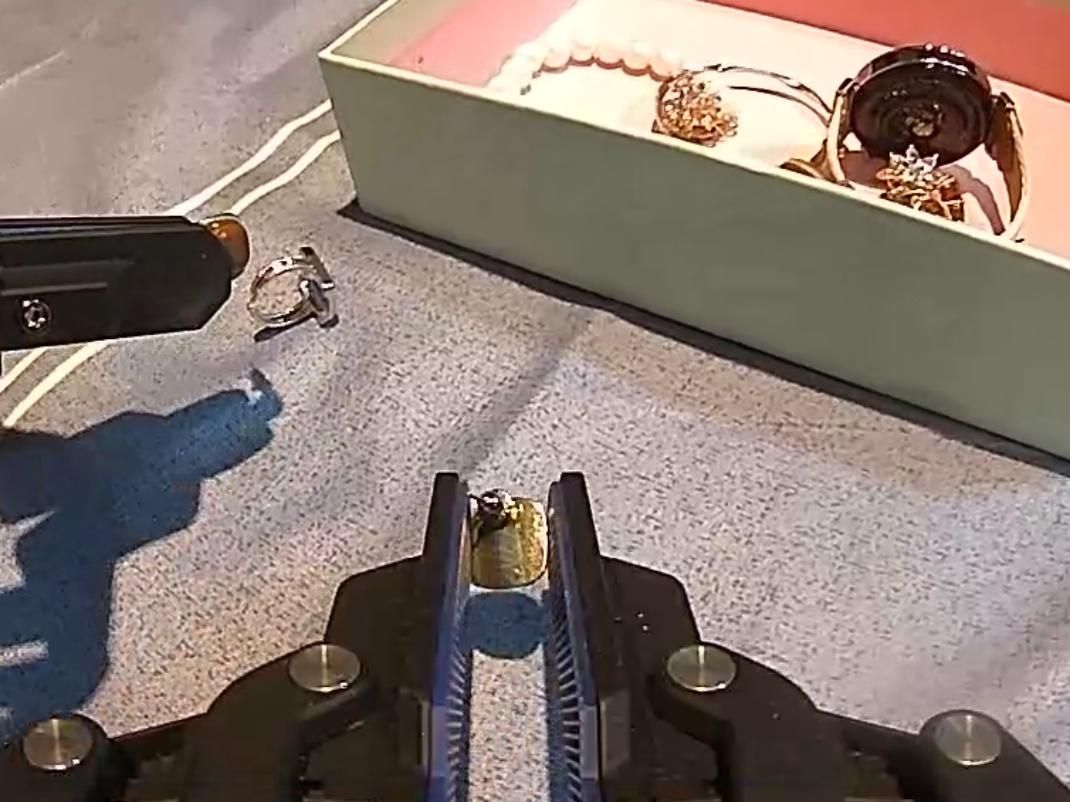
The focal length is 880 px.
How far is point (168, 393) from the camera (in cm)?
18.5
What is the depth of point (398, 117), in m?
0.196
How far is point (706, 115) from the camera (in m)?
0.240
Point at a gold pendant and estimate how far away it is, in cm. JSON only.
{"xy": [508, 547], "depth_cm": 12.0}
